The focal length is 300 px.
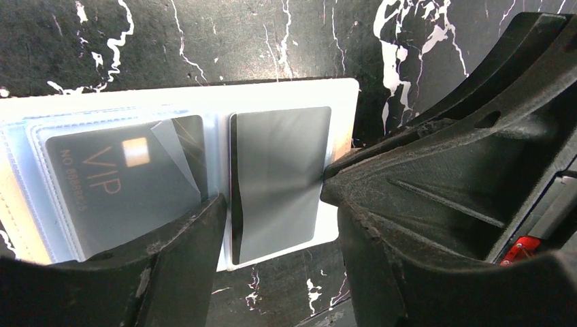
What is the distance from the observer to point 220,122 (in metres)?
0.131

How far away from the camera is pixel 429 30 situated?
0.160 metres

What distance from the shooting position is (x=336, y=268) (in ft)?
0.717

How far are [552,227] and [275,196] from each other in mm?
118

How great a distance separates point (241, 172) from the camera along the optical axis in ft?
0.462

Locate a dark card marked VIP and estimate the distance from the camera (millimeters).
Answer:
(116, 184), 123 millimeters

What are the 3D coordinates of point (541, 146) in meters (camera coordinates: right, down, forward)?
(0.095, -0.007, 0.107)

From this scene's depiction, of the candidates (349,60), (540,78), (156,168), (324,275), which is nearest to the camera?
(540,78)

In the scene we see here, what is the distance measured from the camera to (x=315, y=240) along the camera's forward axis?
0.626 feet

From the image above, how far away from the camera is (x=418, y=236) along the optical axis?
135 mm

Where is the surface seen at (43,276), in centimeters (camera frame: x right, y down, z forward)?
(-3.4, 1.6, 4.1)

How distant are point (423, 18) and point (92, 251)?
0.200 metres

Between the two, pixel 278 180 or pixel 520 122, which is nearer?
pixel 520 122

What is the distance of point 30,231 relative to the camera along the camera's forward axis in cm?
12.1

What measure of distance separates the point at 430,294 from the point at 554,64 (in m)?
0.097

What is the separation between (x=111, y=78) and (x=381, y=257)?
113 mm

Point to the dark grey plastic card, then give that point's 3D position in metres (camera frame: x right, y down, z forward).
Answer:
(275,184), at (-0.004, 0.010, 0.153)

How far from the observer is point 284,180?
15.4 centimetres

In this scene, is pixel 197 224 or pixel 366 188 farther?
pixel 366 188
